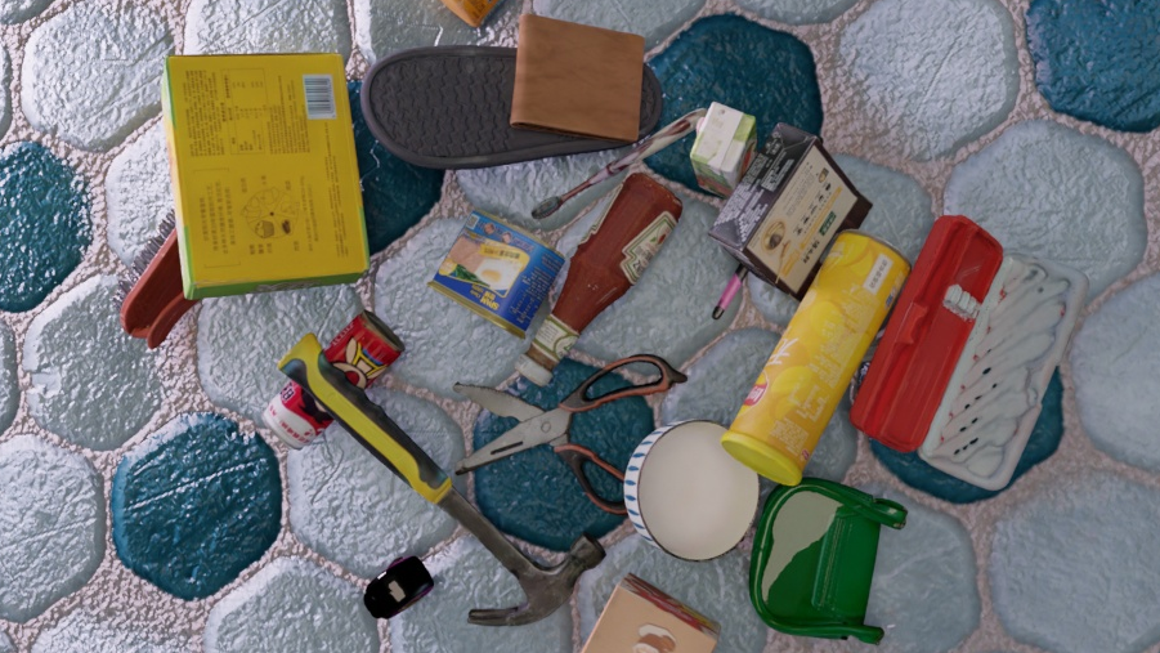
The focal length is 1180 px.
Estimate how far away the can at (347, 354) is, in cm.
106.8
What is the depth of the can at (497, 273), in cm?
104.7
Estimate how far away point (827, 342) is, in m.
0.94
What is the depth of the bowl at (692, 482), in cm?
99.7
